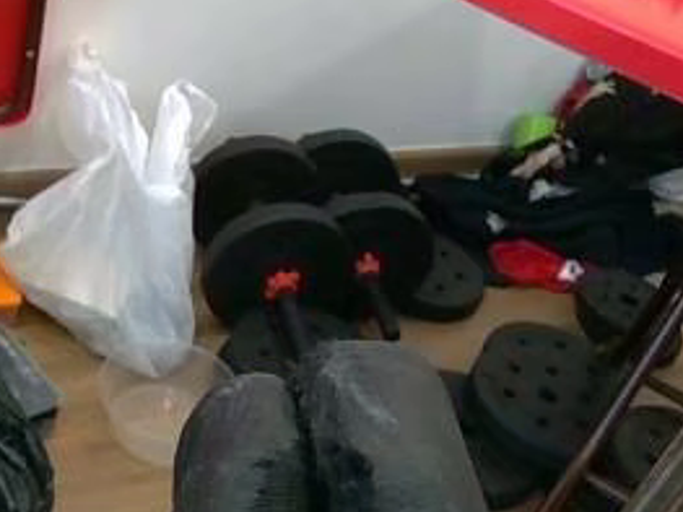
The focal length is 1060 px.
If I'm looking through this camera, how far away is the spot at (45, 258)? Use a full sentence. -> From the viewpoint of this photo, the spot at (45, 258) is 1.19 m away.
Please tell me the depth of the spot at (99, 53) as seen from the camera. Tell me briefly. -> The spot at (99, 53) sits 1.31 m from the camera.
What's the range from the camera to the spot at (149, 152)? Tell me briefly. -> The depth of the spot at (149, 152) is 1.22 m.
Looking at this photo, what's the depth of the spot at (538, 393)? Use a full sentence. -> Measured from the camera, the spot at (538, 393) is 1.32 m away.
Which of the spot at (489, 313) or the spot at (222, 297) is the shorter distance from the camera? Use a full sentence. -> Measured from the camera, the closer of the spot at (489, 313) and the spot at (222, 297) is the spot at (222, 297).
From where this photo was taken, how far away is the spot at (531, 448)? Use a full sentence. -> The spot at (531, 448) has a depth from the camera of 1.25 m.
